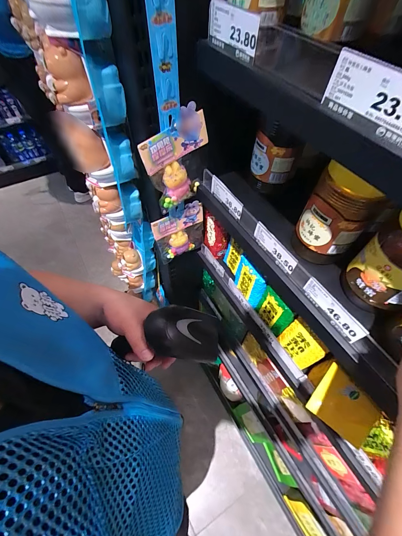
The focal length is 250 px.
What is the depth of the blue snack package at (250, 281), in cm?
53.9
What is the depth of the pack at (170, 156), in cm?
44.7
